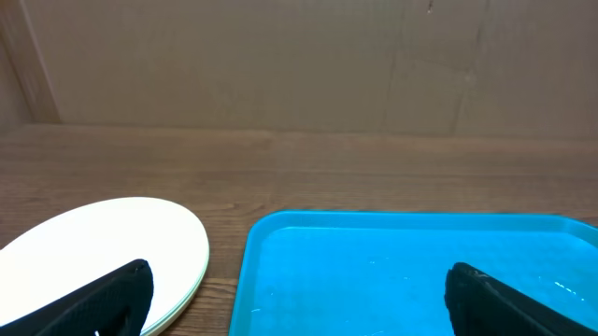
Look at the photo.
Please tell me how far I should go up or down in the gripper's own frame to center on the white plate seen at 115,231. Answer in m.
Move 0.137 meters down.

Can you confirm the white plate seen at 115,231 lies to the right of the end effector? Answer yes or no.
no

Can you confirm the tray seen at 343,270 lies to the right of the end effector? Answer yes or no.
yes

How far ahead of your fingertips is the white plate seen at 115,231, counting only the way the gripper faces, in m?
0.197 meters ahead.

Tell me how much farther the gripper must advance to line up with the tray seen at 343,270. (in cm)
16.1 centimeters forward.

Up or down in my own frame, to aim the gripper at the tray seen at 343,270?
You'd move down.

